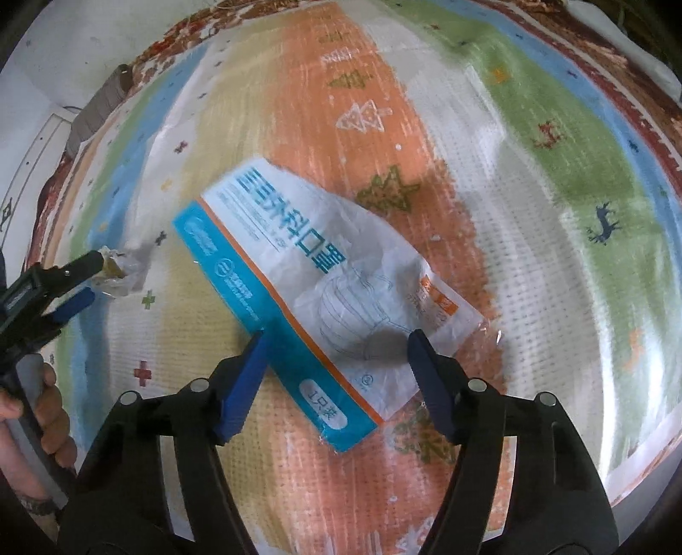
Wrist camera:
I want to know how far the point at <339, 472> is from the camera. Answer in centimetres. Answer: around 9.9 centimetres
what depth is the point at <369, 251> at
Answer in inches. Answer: around 5.1 inches
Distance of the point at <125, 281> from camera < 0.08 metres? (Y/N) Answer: N
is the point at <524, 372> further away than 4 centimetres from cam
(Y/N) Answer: Y
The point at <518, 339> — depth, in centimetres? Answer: around 10.4 centimetres
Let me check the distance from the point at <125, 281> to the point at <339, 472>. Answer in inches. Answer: around 8.3 inches
